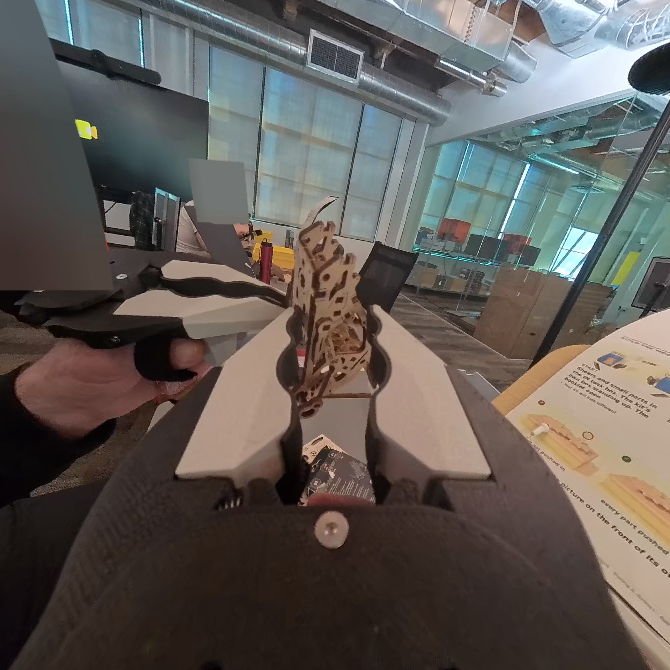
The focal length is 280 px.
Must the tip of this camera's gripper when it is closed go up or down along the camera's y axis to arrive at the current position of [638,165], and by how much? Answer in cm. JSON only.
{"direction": "up", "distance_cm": 75.9}

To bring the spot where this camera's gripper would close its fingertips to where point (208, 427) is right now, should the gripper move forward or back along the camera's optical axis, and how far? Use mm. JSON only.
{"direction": "back", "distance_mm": 81}

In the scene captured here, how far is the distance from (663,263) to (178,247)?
2.999 metres

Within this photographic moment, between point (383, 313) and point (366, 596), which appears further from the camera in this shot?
point (383, 313)

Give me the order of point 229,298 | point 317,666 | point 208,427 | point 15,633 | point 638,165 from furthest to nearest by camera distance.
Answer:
point 638,165 > point 15,633 > point 229,298 > point 208,427 > point 317,666

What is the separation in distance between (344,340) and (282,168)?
517.4 centimetres

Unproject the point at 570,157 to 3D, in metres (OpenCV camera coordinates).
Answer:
(3.723, -2.807, 4.446)

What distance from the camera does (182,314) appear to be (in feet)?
0.523

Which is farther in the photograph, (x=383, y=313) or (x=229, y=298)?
(x=229, y=298)

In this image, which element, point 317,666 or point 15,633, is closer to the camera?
point 317,666

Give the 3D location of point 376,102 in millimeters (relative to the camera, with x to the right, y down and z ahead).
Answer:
(637, -3613, 4367)

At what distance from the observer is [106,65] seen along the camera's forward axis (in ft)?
7.899

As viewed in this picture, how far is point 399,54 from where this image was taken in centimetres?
391.1

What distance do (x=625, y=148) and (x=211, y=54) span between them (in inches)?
189.56

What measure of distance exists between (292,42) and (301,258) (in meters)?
4.669

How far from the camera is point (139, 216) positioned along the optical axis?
5.833ft

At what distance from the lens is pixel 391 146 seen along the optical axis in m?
4.834

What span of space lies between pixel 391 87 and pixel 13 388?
16.438 ft

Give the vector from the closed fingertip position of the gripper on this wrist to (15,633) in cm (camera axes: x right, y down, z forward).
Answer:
(-29.5, 29.0, 10.6)

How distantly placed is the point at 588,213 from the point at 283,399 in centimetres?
550.1

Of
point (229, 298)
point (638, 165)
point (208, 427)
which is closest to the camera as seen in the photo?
point (208, 427)

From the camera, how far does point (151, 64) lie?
3.363 metres

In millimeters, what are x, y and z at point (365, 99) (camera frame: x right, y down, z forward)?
(473, -3638, 4351)

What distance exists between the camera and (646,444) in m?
0.276

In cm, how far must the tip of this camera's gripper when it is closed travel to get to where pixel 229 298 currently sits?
6.8

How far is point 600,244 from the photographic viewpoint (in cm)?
140.0

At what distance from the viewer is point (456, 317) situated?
4062 millimetres
